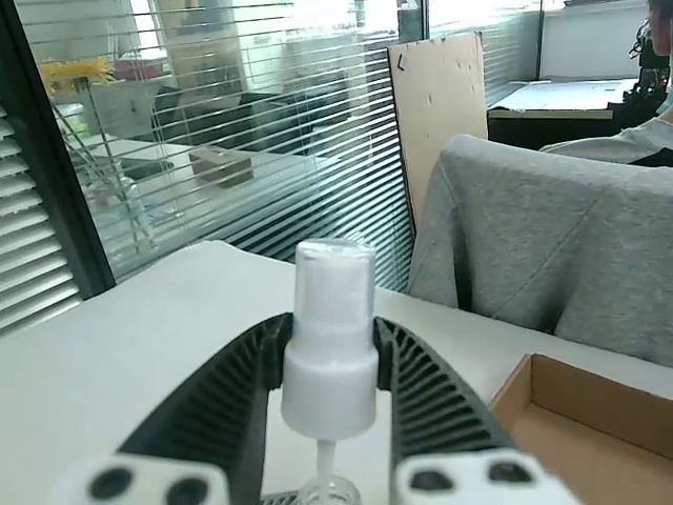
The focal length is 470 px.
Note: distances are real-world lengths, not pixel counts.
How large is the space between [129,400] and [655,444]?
1.612 ft

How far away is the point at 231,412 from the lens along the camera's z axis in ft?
0.305

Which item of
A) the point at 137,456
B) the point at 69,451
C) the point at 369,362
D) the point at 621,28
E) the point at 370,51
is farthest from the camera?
the point at 621,28

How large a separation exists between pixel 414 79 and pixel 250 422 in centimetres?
121.7

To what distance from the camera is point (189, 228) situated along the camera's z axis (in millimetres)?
892

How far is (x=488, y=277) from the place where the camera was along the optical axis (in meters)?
0.524

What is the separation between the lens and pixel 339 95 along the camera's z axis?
3.742 ft

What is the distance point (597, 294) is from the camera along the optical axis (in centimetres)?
45.4

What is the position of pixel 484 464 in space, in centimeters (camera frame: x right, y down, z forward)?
(2.2, 3.4, 7.6)

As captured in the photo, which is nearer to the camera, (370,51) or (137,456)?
(137,456)

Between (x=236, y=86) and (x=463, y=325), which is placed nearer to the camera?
(x=463, y=325)

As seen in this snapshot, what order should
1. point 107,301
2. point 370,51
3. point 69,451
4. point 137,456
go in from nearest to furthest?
point 137,456
point 69,451
point 107,301
point 370,51

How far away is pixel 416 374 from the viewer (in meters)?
0.105

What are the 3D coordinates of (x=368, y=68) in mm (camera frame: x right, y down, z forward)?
(59, -468, 1208)

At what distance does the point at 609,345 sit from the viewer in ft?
1.564

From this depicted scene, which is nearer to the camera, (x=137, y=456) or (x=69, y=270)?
(x=137, y=456)

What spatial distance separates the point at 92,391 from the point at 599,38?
2.284m

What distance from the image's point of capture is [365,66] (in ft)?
3.933

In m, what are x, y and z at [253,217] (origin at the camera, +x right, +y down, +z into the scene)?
(-0.194, -0.076, 1.005)

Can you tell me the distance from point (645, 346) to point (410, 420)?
0.458 metres

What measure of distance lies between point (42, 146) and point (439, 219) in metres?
0.542

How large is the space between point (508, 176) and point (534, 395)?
20.5 centimetres

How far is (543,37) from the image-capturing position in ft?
7.044
